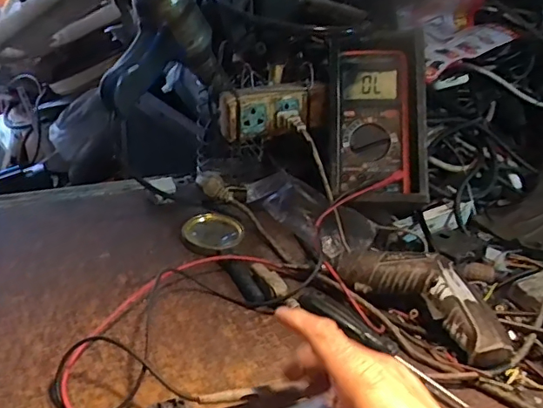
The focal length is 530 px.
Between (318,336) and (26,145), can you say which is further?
(26,145)

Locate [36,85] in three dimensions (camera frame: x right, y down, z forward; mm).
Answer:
(-889, -447, 2022)

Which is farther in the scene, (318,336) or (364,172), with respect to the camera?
(364,172)

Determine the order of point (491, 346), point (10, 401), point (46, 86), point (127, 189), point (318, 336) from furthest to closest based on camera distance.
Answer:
point (46, 86), point (127, 189), point (491, 346), point (10, 401), point (318, 336)

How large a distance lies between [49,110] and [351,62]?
1.547 meters

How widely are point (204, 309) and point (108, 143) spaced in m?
1.526

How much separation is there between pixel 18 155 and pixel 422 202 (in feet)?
6.245

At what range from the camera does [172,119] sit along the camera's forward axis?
1.032 meters

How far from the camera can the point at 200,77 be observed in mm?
636

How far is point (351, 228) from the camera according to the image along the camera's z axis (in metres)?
0.575

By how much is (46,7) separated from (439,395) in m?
1.585

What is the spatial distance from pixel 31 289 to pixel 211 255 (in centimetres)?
17.5

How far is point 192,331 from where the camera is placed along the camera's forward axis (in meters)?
0.475

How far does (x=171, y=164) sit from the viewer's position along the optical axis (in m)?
1.082

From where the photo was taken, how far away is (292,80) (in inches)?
25.87

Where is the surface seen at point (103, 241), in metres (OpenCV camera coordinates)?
(-0.179, 0.040, 0.570)

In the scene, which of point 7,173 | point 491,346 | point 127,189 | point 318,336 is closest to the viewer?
point 318,336

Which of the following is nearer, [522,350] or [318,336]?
[318,336]

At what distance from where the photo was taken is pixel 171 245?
0.581 metres

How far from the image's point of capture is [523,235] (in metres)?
0.658

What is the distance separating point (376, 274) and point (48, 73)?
1.923m

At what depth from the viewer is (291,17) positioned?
24.26 inches

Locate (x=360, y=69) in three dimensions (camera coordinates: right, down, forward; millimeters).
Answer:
(106, -160, 634)
